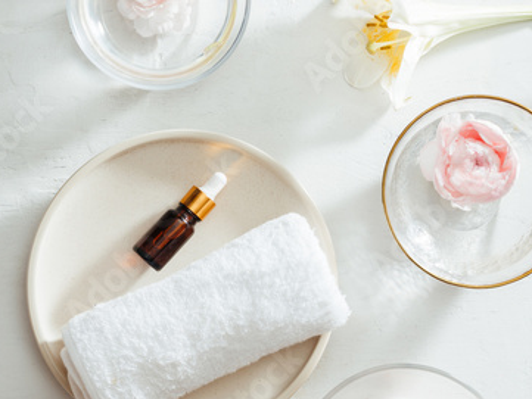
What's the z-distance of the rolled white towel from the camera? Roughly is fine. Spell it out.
sixty-four centimetres
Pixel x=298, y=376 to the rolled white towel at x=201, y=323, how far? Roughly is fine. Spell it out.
eight centimetres
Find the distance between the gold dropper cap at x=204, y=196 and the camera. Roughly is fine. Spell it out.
sixty-six centimetres
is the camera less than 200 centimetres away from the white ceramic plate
yes
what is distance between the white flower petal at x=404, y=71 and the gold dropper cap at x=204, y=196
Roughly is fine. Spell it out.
fifteen centimetres
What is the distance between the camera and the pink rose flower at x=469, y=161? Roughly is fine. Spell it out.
sixty-five centimetres
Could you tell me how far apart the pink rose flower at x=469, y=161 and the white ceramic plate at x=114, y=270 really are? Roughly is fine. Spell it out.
twenty-three centimetres
